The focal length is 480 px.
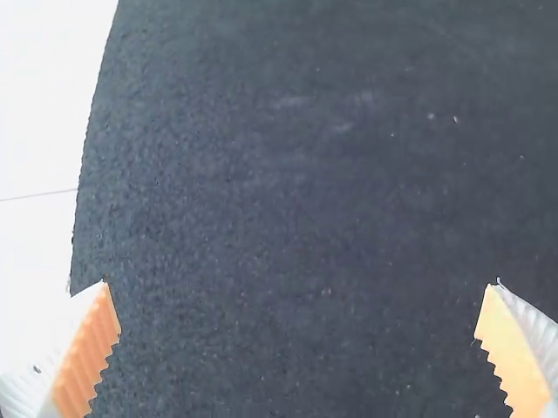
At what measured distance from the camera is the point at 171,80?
15.24 inches

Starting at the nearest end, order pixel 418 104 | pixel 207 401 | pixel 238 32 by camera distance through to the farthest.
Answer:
1. pixel 207 401
2. pixel 418 104
3. pixel 238 32

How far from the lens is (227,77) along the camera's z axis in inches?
15.05

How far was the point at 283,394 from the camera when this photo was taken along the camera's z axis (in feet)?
0.988

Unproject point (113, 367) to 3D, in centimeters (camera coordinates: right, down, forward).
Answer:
(-13.7, 11.0, 31.3)

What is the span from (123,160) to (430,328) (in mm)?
267

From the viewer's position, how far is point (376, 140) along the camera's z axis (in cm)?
35.2

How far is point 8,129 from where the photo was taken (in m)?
0.398

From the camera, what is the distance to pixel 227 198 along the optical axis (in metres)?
0.347

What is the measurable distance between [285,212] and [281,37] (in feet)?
0.529

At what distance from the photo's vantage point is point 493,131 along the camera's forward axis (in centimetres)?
34.7

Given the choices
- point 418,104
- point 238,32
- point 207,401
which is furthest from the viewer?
point 238,32

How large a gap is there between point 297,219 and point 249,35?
0.583 ft

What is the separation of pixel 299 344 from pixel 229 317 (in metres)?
0.051

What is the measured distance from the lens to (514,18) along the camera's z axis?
0.385 metres

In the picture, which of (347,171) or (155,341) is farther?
(347,171)

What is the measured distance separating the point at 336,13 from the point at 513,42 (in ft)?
0.550

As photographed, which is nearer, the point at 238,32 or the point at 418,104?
the point at 418,104

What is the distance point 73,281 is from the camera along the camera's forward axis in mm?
335

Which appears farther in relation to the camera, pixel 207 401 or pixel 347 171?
pixel 347 171

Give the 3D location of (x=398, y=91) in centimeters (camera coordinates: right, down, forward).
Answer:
(7.7, -10.0, 36.4)

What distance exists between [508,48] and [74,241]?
0.409m

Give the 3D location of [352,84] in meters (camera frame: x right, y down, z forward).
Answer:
(0.041, -0.106, 0.370)
